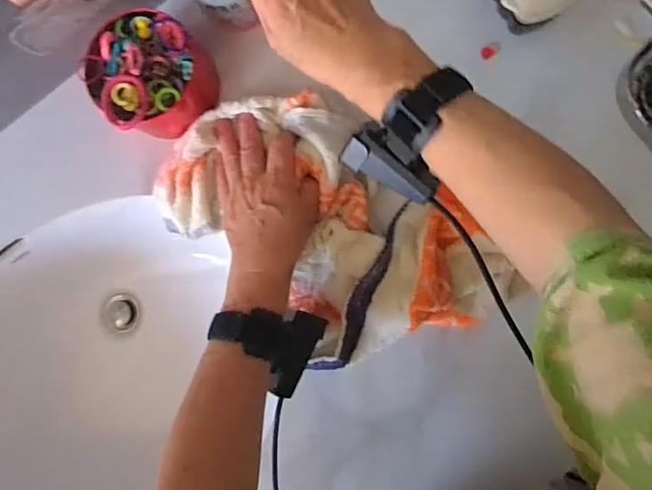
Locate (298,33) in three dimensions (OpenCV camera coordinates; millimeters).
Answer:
(-18, -138, 324)

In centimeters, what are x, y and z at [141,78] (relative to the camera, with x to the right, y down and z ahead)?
(-16.0, -14.5, 42.8)

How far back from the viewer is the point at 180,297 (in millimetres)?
723

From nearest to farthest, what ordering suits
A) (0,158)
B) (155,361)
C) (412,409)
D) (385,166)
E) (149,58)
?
(385,166) → (149,58) → (412,409) → (0,158) → (155,361)

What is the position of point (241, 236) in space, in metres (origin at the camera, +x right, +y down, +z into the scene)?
(-0.072, -0.007, 0.423)

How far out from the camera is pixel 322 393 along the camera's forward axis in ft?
1.547

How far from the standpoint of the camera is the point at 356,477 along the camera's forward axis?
464 mm

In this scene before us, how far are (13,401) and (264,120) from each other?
1.437 ft

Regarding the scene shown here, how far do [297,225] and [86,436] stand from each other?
0.436 meters

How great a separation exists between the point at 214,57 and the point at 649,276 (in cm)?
40.7

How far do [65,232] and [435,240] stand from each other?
1.457ft

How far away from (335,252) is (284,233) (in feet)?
0.193

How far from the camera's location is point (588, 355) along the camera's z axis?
258 mm

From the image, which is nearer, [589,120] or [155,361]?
[589,120]

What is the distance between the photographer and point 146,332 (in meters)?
0.698

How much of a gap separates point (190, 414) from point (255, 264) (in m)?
0.123

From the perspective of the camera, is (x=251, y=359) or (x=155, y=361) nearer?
(x=251, y=359)

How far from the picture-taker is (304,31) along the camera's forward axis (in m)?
0.322

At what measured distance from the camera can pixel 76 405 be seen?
0.627 m

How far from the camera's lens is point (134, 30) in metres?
0.432

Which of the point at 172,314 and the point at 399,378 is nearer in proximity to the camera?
the point at 399,378

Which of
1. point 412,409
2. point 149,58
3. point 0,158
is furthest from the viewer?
point 0,158

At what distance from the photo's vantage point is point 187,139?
462 millimetres
